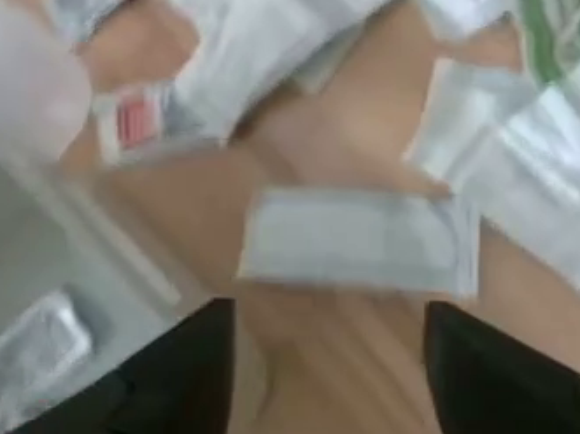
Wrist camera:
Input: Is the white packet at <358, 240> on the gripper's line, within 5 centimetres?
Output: Yes.
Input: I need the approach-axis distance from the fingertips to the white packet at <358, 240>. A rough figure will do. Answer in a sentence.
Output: Along the tool axis, the white packet at <358, 240> sits beyond the tool tip by 9 centimetres.
